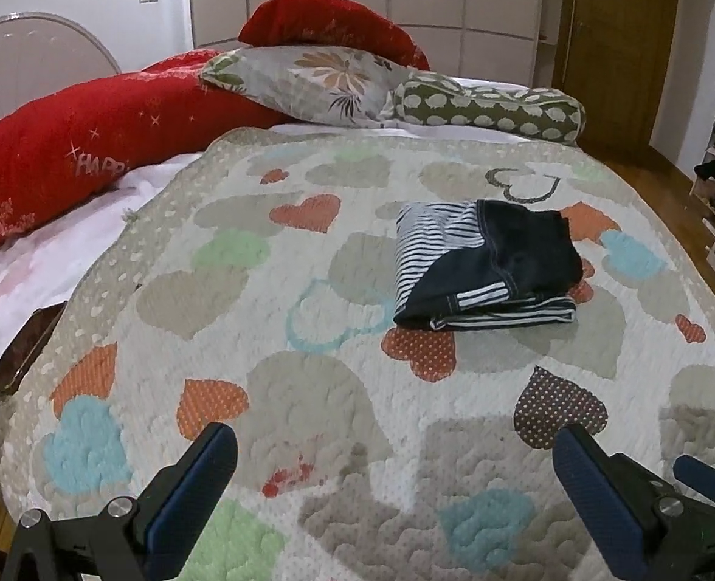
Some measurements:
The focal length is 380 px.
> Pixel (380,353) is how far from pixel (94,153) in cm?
Roughly 68.6cm.
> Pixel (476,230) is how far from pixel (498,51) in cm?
Roughly 203.8cm.
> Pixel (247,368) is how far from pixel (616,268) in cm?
Roughly 39.9cm.
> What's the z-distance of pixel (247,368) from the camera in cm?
Roughly 28.3cm.
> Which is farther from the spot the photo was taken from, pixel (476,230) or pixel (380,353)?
Pixel (476,230).
